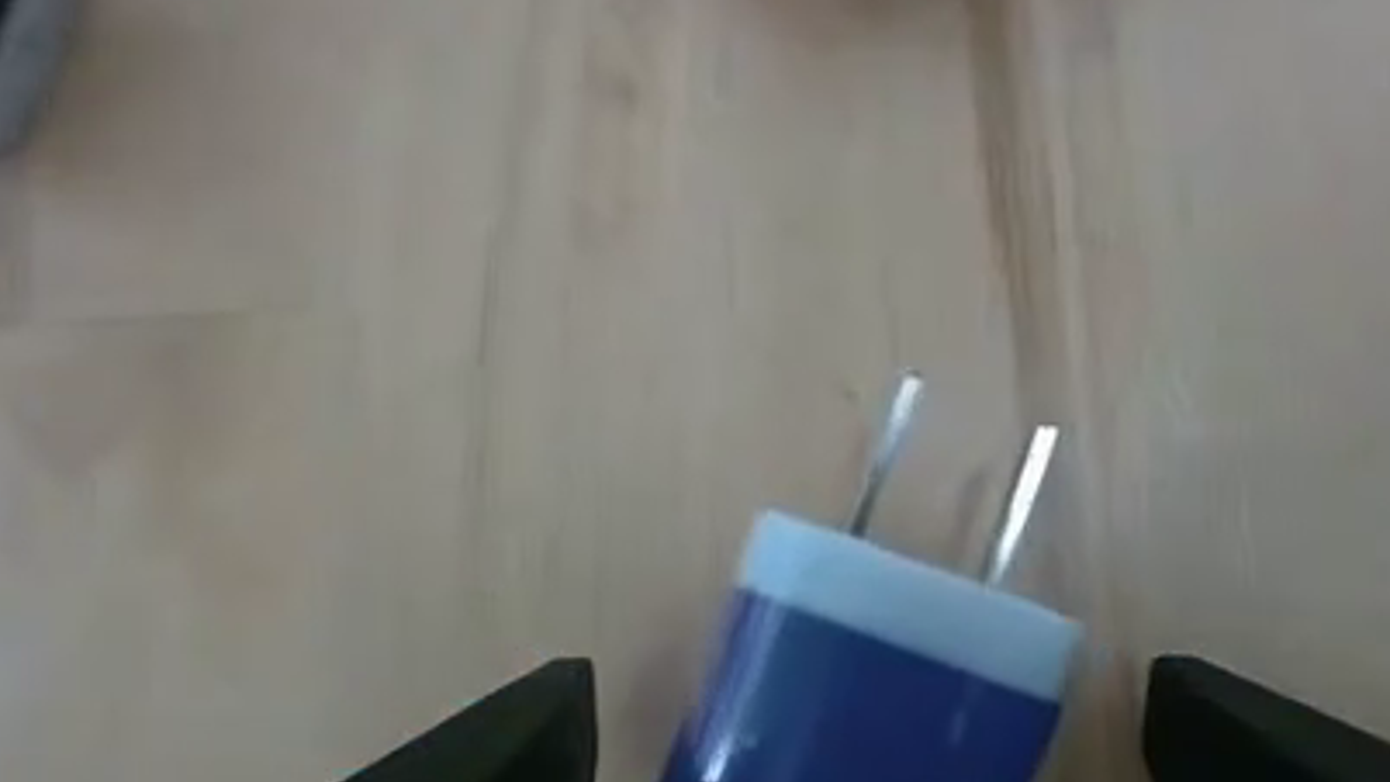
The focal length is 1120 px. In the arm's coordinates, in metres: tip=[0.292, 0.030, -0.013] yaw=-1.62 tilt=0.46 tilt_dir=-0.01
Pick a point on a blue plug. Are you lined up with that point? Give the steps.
Blue plug: at (852, 759)
Going straight down, the gripper lands at: (881, 697)
Offset right in the picture ≈ -0.004 m
Offset up in the picture ≈ -0.002 m
Picture right, in the arm's axes = (cos(yaw), sin(yaw)) = (cos(-1.62), sin(-1.62)) = (-0.049, -0.999)
Picture up, in the arm's axes = (-sin(yaw), cos(yaw)) = (0.999, -0.049)
Move = offset right × picture right + offset up × picture up = -0.004 × (-0.049, -0.999) + (-0.002) × (0.999, -0.049) = (-0.002, 0.004) m
New position = tip + move = (0.292, 0.030) + (-0.002, 0.004) = (0.290, 0.034) m
Length of the move = √((-0.002)² + 0.004²) = 0.004 m
Lined up (within 0.02 m)? 0.004 < 0.02, so yes
